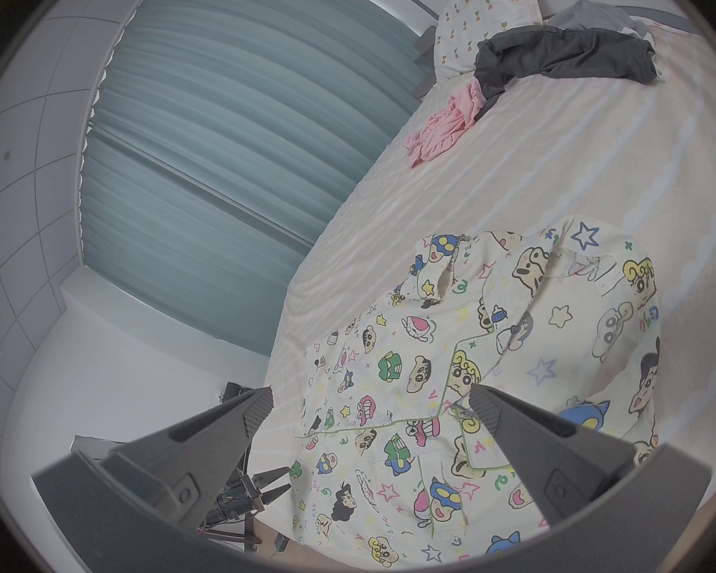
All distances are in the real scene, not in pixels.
(1) Distance from the point at <363, 120> to the point at <218, 230>? Tell me briefly.
Solution: About 1.328 meters, straight-line.
(2) is the point at <260, 108> further away than 0.8 meters from cam
Solution: yes
(3) How far is the point at <260, 297> to the point at <310, 331>? Tell me briefly.
Solution: Around 1.400 meters, point to point.
(4) Looking at this photo, what's the depth of the point at <260, 297>? Tell me briefly.
Solution: I'd say 1.882 meters.
